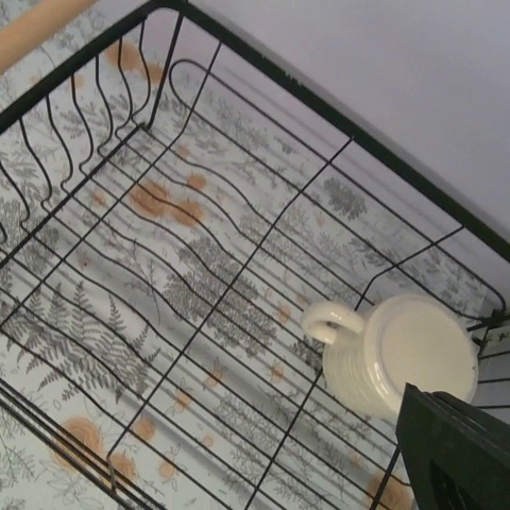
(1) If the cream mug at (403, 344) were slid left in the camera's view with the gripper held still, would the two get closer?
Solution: yes
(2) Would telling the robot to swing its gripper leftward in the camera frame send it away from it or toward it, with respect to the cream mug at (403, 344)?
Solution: away from it
